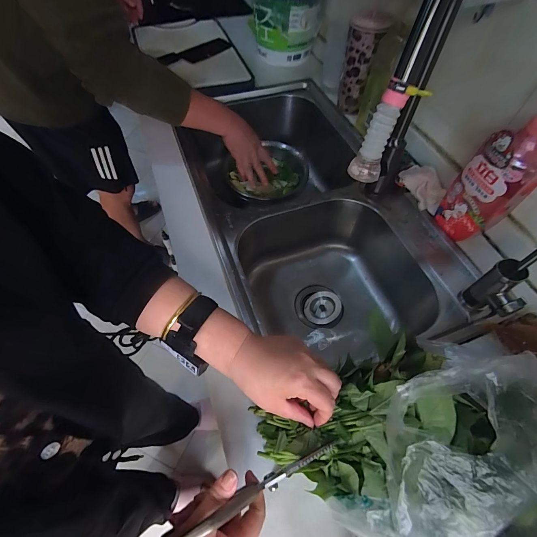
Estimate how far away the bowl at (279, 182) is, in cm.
83.5
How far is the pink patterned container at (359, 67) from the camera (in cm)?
72.1
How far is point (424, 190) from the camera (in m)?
0.618
